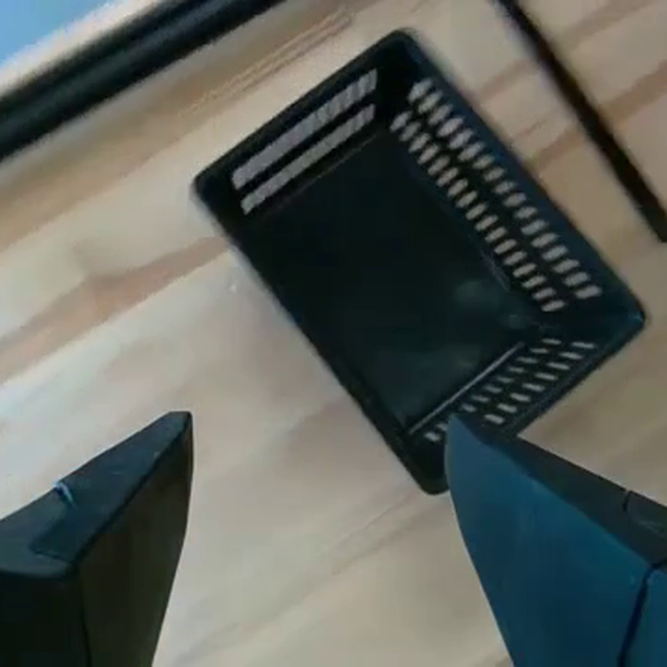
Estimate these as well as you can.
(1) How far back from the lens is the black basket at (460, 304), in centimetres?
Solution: 28.9 cm.
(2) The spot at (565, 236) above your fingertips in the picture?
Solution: Yes.
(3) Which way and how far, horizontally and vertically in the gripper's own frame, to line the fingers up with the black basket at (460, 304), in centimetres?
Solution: Right by 7.8 cm, then down by 2.8 cm.
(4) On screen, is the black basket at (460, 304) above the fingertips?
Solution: Yes.
